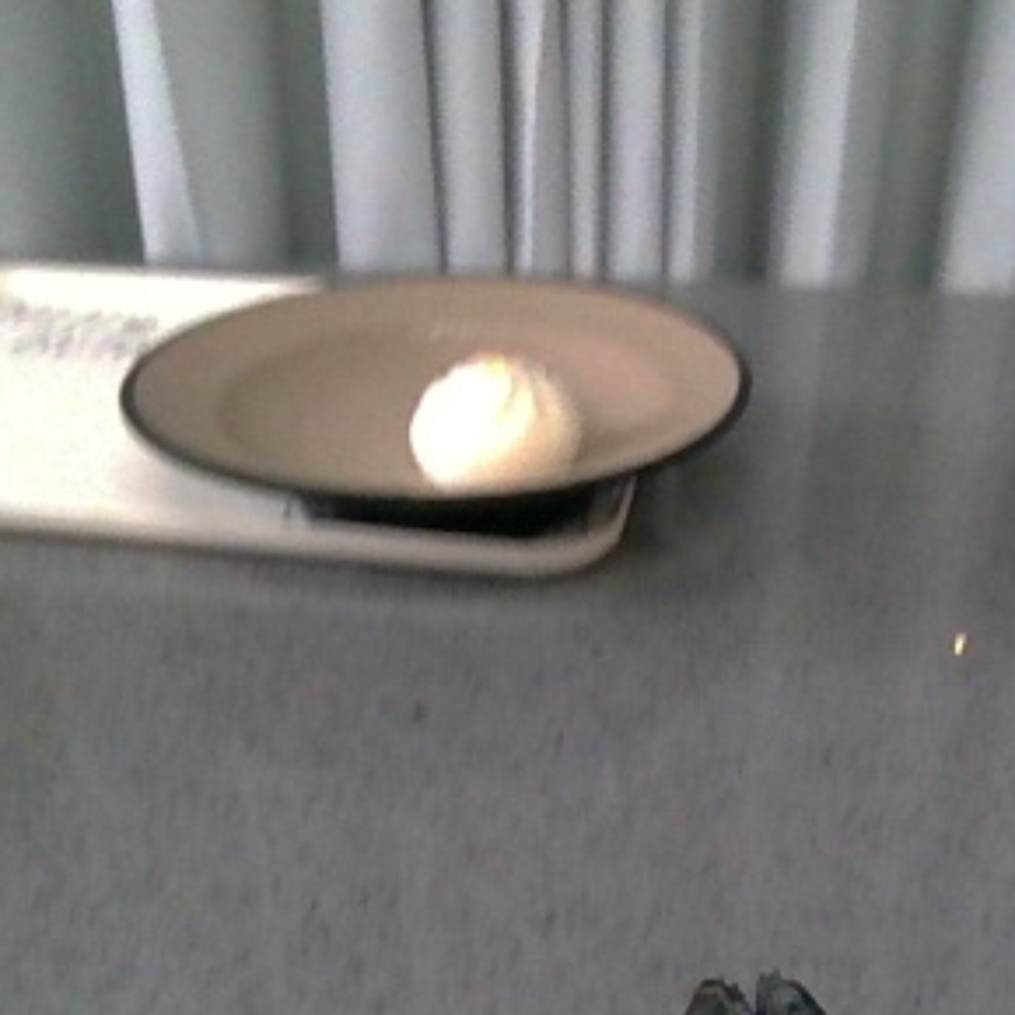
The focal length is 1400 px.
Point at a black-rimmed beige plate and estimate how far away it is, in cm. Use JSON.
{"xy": [295, 390], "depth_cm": 54.4}
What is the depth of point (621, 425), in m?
0.509
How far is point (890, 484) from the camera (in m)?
0.548
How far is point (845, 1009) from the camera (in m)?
0.311
